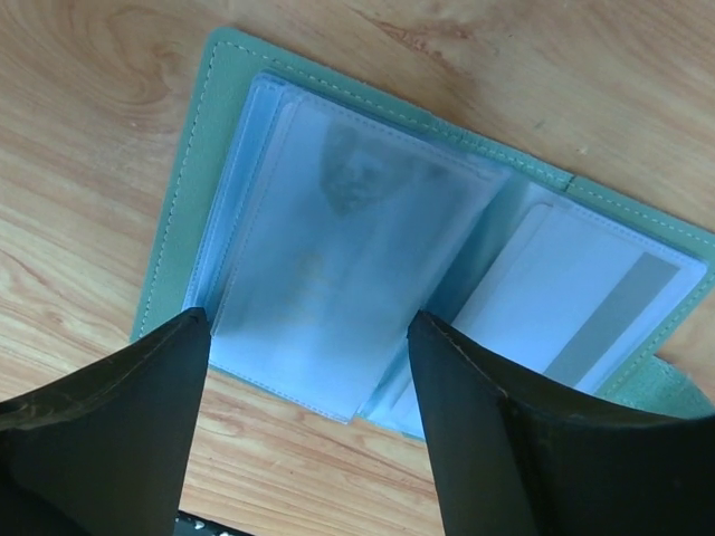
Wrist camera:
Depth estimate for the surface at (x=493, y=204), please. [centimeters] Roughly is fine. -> 14
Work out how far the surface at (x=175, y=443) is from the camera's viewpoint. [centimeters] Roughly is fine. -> 11
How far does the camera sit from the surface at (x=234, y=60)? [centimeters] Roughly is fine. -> 12
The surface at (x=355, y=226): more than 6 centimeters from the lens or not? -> Yes.
